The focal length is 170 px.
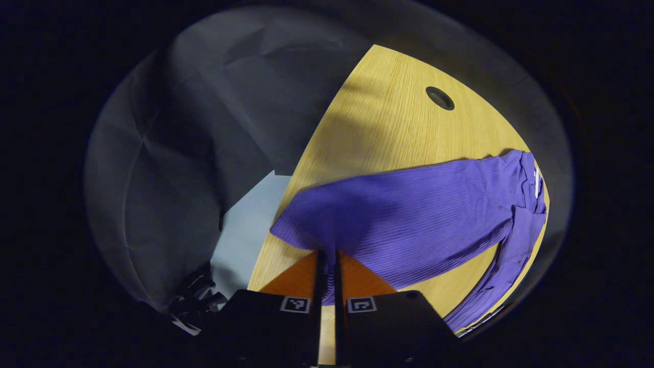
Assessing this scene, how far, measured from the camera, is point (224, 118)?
406 mm

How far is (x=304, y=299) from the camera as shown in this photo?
0.212 feet

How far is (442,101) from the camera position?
0.582 ft

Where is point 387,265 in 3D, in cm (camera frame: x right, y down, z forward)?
(5.8, 8.5, 13.4)

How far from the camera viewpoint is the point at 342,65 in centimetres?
29.1

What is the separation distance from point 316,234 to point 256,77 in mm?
439

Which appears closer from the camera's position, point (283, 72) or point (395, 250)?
point (395, 250)

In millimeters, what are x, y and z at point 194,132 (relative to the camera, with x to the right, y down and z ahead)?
(-408, -195, 351)

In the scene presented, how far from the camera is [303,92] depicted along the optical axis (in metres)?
0.379

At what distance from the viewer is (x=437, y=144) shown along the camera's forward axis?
0.163 m

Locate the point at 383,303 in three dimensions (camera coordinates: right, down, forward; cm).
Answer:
(2.8, 6.4, 5.7)

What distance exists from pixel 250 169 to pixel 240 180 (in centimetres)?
7.6

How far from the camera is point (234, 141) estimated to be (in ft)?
1.696

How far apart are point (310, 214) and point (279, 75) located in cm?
40.9

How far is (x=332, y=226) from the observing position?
0.141 metres

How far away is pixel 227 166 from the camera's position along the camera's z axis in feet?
1.855

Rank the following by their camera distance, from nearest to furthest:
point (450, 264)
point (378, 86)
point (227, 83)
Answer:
1. point (450, 264)
2. point (378, 86)
3. point (227, 83)

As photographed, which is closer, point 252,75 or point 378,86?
point 378,86

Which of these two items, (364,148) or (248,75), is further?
(248,75)

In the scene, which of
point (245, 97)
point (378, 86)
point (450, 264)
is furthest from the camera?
point (245, 97)

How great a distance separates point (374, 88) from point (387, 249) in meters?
0.217

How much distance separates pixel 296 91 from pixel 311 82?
0.054m

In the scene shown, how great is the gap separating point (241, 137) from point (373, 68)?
0.530 m
